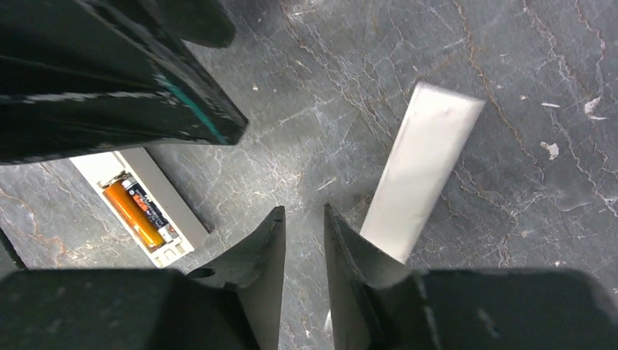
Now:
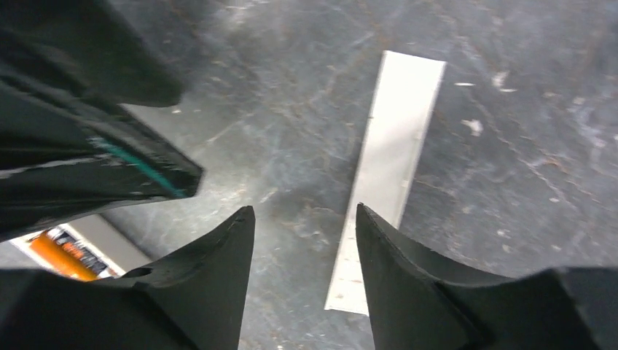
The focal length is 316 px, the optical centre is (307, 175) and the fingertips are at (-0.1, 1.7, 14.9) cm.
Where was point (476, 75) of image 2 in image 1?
[565, 97]
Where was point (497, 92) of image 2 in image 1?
[584, 118]
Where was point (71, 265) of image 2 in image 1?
[135, 216]
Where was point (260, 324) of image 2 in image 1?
[293, 306]
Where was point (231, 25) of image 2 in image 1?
[324, 12]
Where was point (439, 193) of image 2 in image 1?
[499, 211]
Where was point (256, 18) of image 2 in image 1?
[350, 9]
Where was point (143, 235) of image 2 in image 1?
[200, 200]
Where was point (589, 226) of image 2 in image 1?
out of view
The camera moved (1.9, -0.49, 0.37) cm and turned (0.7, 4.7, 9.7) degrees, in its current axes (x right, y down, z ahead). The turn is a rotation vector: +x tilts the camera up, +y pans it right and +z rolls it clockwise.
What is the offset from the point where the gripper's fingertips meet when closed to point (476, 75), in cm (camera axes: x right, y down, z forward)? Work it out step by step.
In image 1: (565, 97)
Lens distortion: small
Corrected for the turn = (565, 97) rotated by (-0.7, -4.7, -9.7) degrees = (509, 68)
Shift in x = 509 - 476 = 33 px
Pixels from centre = 509 - 307 = 202 px
Depth = (focal length · move right - pixels from centre · move ahead) / shift = (316 · 1.9 - 202 · 0.37) / 33 = (600.4 - 74.74) / 33 = 525.66 / 33 = 15.9 cm
Right of the camera = (x - centre x) · depth / focal length = (476 - 307) · 15.9 / 316 = 8.5 cm
Down from the camera = (y - centre y) · depth / focal length = (75 - 175) · 15.9 / 316 = -5.0 cm
Offset = (right, down, depth) - fingertips = (8.5, -5.0, 15.9) - (-0.1, 1.7, 14.9) = (8.6, -6.7, 1.0) cm
If I closed now, would that point be between the fingertips? no
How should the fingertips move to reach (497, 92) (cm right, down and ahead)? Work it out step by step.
In image 1: (584, 118)
Lens distortion: small
Corrected for the turn = (584, 118) rotated by (-0.7, -4.7, -9.7) degrees = (529, 85)
Shift in x = 529 - 497 = 32 px
Pixels from centre = 529 - 307 = 222 px
Depth = (focal length · move right - pixels from centre · move ahead) / shift = (316 · 1.9 - 222 · 0.37) / 32 = (600.4 - 82.14) / 32 = 518.26 / 32 = 16.2 cm
Right of the camera = (x - centre x) · depth / focal length = (497 - 307) · 16.2 / 316 = 9.7 cm
Down from the camera = (y - centre y) · depth / focal length = (92 - 175) · 16.2 / 316 = -4.3 cm
Offset = (right, down, depth) - fingertips = (9.7, -4.3, 16.2) - (-0.1, 1.7, 14.9) = (9.8, -6.0, 1.3) cm
If I closed now, would that point be between the fingertips? no
